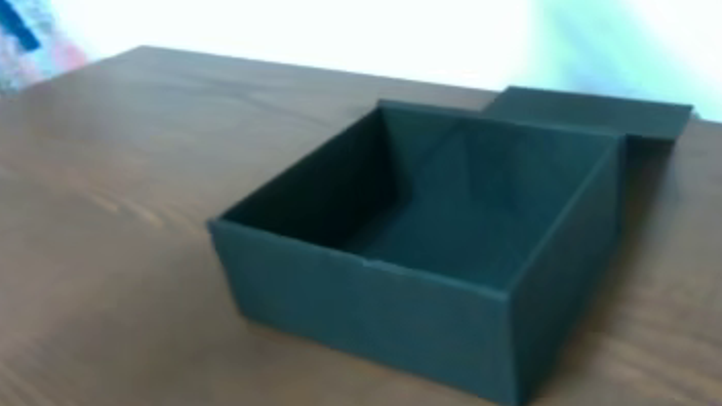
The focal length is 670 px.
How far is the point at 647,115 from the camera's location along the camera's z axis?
23.98 inches

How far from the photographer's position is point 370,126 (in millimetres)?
515

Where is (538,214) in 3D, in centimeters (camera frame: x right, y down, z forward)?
(13.2, 0.8, 48.1)

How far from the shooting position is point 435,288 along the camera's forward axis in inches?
12.81

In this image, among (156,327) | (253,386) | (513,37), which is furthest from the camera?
(513,37)

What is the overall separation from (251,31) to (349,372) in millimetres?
702

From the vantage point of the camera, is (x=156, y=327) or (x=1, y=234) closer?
(x=156, y=327)

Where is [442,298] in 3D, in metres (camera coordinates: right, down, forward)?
(0.041, 0.047, 0.326)

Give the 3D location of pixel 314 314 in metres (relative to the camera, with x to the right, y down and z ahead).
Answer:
(-0.026, 0.067, 0.403)

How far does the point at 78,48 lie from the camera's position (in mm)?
1312

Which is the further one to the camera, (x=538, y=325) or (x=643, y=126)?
(x=643, y=126)

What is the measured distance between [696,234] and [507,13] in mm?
361

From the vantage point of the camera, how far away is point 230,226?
1.338 feet

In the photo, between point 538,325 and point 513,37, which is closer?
point 538,325

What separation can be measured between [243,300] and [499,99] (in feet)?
1.26

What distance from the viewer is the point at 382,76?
2.711 feet

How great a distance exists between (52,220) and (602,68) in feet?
1.76

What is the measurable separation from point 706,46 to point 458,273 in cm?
34.7

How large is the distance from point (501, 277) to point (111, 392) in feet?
0.82

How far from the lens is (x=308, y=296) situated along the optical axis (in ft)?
1.30

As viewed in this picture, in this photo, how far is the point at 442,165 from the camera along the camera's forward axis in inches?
20.23

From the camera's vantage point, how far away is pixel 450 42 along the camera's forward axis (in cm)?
77.6

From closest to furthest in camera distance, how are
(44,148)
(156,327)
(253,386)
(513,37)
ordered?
(253,386)
(156,327)
(513,37)
(44,148)
